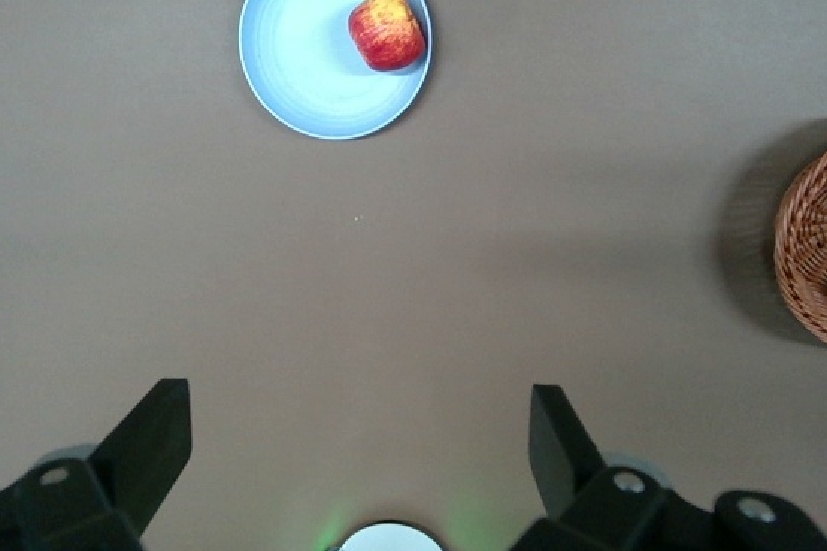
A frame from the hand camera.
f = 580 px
From the hand camera's perspective, the apple at (384, 27) is offset from the gripper centerline by 7.4 inches up.
In the pointing direction, the distance still to close between the jaws and the apple at (384, 27) is 15.2 inches.
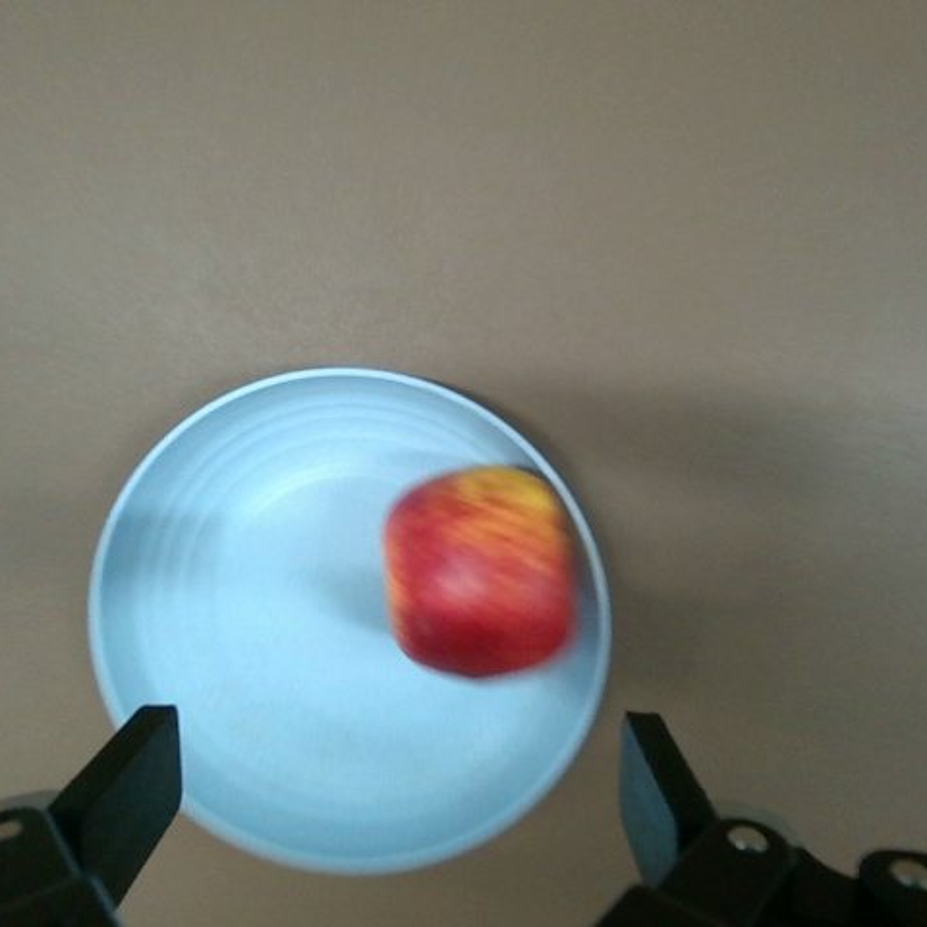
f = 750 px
From the hand camera's perspective, the apple at (477, 555) is offset from the gripper centerline by 1.1 inches up.
In the pointing direction, the distance still to close between the jaws and the apple at (477, 555) is 3.4 inches.
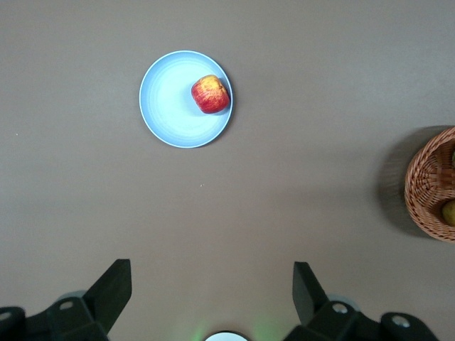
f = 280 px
From the hand camera's perspective, the apple at (210, 96) is offset from the gripper centerline by 6.9 inches up.
In the pointing direction, the distance still to close between the jaws and the apple at (210, 96) is 14.7 inches.
